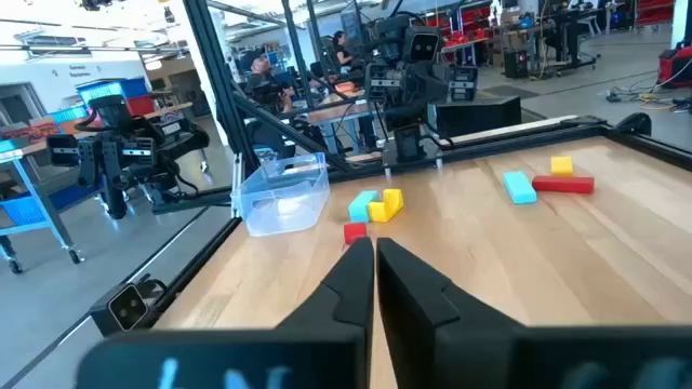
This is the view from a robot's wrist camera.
Query: Approach-axis distance from fingertips to the yellow block at pixel [383, 210], please.
A) 40 cm B) 10 cm C) 20 cm
Result: A)
Query: Compared with the jaws, is the yellow block at pixel [383, 210] on the left or the right?
A) left B) right
Result: B)
